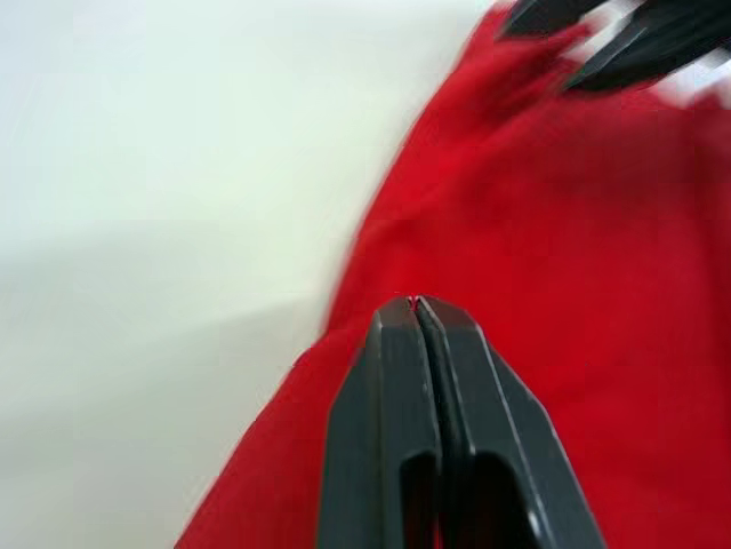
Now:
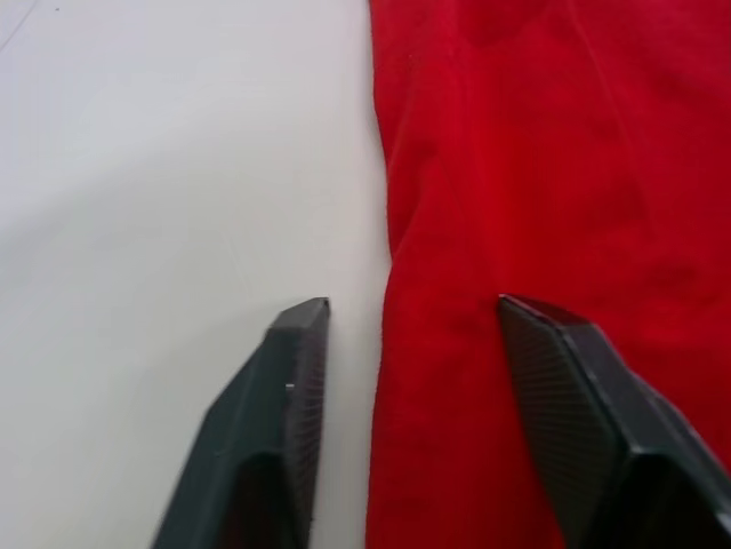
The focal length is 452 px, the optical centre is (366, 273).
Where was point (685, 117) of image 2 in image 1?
[463, 212]
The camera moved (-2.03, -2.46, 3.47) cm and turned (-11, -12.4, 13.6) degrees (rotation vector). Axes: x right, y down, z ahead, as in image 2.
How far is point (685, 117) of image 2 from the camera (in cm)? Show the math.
In image 1: (463, 212)
Lens distortion: small
With the camera's turn undone = (463, 212) rotated by (11, 12.4, -13.6) degrees = (549, 76)
Shift in x = 549 - 685 = -136 px
Pixels from centre = 549 - 366 = 183 px
Depth = (focal length × move right - pixels from centre × move ahead) / shift = (452 × (-2.03) - 183 × 3.47) / (-136) = (-917.56 - 635.01) / (-136) = -1552.57 / (-136) = 11.4 cm
